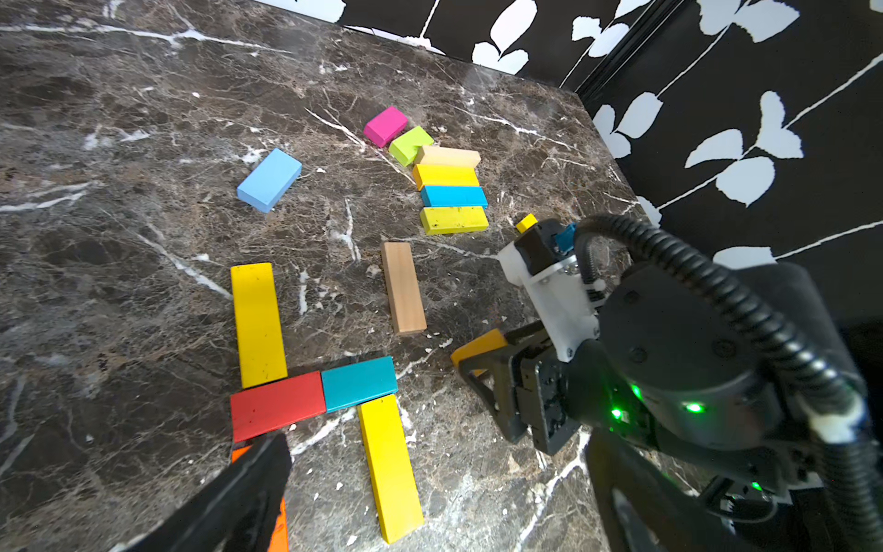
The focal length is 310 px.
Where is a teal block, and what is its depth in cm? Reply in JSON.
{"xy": [354, 384], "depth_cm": 25.1}
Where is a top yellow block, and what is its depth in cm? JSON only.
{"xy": [262, 366], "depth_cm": 22.9}
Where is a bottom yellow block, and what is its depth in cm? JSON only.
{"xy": [397, 499], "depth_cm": 23.2}
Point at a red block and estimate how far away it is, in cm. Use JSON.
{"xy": [268, 407], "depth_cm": 22.0}
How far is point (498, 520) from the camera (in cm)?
27.1
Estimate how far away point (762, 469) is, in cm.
13.7
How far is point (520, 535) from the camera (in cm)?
27.4
